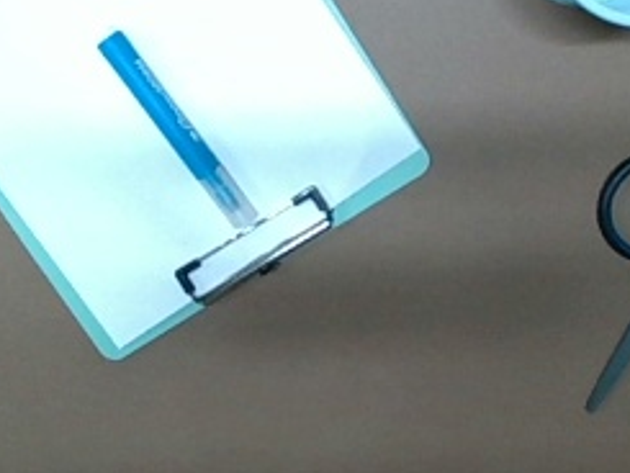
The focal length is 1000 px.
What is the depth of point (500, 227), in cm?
56.7
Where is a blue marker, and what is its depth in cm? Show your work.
Pixel: (122, 55)
Opposite edges: (108, 39), (250, 225)
Size in the image = √((250 - 108)² + (225 - 39)²) = 234 px
Actual size ≈ 12.9 cm
Depth = focal length × actual size / size in the image = 1000 × 12.9 / 234 = 55.1 cm
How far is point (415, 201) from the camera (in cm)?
56.4
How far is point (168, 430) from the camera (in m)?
0.588
